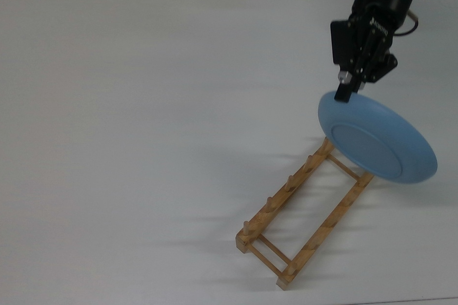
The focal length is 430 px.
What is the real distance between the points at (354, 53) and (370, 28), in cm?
3.9
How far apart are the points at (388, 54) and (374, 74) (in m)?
0.046
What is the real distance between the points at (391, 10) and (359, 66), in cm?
8.4
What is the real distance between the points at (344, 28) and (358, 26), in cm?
2.8
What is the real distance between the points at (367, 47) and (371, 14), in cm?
4.6
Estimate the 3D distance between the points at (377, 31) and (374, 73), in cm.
5.8
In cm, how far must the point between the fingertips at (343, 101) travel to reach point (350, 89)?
2.0
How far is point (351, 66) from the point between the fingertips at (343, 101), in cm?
4.8
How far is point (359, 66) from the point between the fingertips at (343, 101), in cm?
5.1
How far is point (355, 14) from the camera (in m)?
0.592
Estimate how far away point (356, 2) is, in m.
0.600
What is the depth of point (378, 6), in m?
0.576
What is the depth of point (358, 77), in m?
0.601
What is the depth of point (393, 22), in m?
0.597
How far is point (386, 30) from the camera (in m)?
0.613
